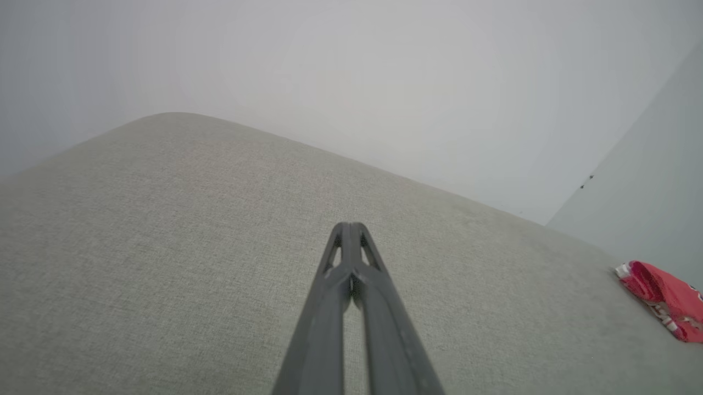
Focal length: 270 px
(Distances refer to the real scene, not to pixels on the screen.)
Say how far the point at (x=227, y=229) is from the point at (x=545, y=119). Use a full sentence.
As the crow flies, the point at (x=227, y=229) to the point at (x=545, y=119) is 759 mm.
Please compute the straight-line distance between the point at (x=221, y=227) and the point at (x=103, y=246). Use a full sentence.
Measured in 3D, the distance from the point at (x=221, y=227) to the point at (x=103, y=246) is 93 mm.
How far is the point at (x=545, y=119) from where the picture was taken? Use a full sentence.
The point at (x=545, y=119) is at a depth of 664 mm.
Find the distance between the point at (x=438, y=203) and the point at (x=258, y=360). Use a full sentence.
Between the point at (x=438, y=203) and the point at (x=258, y=360), the distance is 357 mm.
